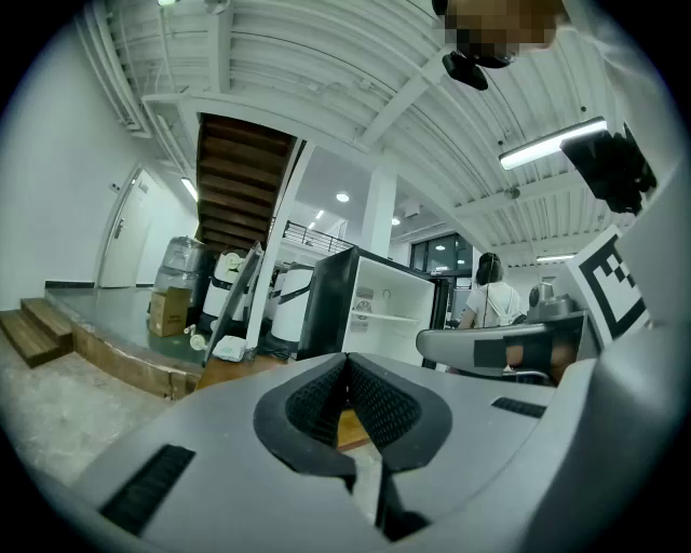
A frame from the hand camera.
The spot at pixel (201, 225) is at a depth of 292 cm.
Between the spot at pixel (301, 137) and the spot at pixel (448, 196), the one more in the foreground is the spot at pixel (301, 137).
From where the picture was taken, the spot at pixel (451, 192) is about 287 cm away.
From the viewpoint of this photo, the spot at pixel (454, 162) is 216 cm away.
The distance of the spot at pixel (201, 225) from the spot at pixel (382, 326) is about 435 cm.
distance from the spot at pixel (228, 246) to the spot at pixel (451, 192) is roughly 513 cm
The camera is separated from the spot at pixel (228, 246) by 332 cm.
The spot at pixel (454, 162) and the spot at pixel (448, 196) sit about 93 cm from each other.
